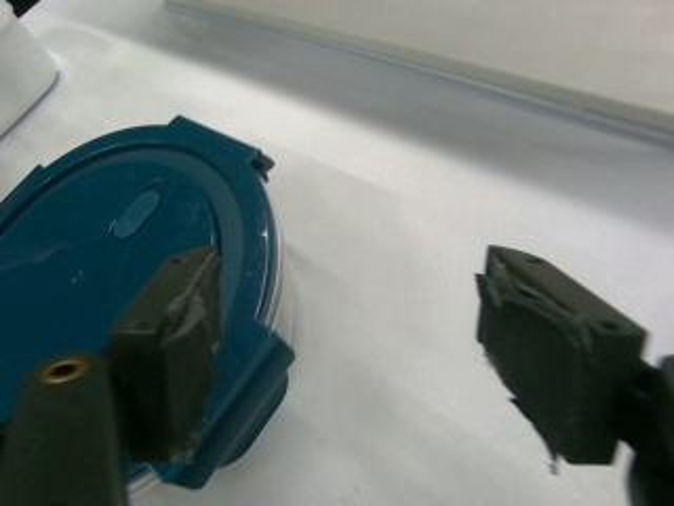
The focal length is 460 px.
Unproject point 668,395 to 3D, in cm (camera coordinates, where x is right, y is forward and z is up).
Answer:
(4.4, 6.4, -1.9)

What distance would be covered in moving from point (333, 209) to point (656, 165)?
0.142 meters

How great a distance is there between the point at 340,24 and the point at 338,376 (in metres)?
0.211

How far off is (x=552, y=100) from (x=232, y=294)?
7.11 inches

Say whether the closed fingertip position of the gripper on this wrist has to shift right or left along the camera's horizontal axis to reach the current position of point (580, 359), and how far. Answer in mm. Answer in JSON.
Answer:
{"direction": "right", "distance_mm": 34}

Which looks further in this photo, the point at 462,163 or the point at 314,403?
the point at 462,163

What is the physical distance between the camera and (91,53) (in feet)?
1.212

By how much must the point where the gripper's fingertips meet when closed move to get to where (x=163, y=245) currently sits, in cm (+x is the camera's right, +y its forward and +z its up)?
(-6.3, 4.4, 0.9)

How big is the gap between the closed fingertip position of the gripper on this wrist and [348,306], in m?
0.096

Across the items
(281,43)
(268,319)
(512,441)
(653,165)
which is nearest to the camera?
(268,319)

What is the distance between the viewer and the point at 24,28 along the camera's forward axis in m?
0.333

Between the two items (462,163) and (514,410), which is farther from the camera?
(462,163)

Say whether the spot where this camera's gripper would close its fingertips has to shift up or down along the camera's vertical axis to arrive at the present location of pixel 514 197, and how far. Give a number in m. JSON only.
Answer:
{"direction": "up", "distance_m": 0.032}

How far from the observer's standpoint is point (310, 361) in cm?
19.9

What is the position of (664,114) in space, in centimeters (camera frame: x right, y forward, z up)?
(13.7, 19.8, 5.8)

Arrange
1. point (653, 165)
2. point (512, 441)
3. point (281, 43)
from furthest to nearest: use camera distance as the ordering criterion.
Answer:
point (281, 43) → point (653, 165) → point (512, 441)

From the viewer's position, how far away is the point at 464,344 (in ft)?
0.614

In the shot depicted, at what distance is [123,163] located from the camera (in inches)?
7.19

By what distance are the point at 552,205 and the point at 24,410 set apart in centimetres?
20.5

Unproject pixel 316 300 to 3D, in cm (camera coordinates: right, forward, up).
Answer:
(-1.0, 21.2, -2.2)

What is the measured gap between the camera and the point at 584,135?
0.218 metres

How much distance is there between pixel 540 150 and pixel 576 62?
0.046m

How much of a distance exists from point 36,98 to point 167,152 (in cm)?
25.1

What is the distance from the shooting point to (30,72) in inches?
13.37

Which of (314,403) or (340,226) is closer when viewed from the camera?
(314,403)

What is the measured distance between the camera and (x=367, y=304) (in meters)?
0.205

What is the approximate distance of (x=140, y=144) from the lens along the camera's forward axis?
0.188 metres
